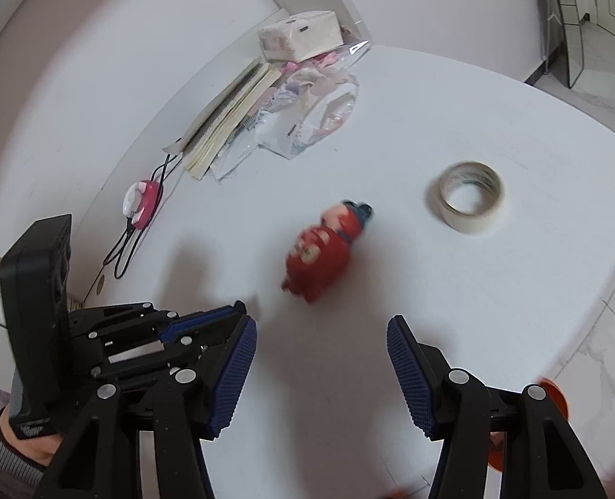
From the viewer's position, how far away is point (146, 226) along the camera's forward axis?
438mm

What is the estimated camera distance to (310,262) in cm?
18.3

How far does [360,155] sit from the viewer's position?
0.244 metres

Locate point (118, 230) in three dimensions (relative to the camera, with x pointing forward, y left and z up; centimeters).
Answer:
(49.9, 40.0, 4.0)

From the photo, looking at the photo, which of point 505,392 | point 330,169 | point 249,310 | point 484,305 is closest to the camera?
point 505,392

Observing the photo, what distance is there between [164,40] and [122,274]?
426 millimetres

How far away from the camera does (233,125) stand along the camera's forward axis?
368 mm

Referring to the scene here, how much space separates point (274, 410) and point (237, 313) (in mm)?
78

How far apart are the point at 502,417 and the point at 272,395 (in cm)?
16.7

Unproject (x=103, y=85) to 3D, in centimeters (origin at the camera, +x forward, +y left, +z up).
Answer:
(33.6, 36.3, 29.0)

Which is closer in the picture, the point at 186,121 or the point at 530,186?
the point at 530,186

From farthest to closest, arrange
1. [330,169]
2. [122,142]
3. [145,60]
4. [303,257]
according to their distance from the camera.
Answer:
[122,142] > [145,60] > [330,169] > [303,257]

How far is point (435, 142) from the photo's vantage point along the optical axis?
0.677 feet

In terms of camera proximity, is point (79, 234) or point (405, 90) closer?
point (405, 90)

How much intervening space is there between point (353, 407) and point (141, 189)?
482mm

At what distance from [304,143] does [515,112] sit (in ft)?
0.697

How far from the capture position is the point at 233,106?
355 millimetres

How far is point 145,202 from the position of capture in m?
0.438

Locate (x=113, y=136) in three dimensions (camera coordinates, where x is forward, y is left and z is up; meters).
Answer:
(0.404, 0.364, 0.211)

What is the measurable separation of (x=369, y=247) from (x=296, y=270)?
0.183 feet

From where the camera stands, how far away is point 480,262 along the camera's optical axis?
0.153 m

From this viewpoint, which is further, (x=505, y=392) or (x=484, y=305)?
(x=484, y=305)

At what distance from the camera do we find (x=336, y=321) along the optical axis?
0.191 meters
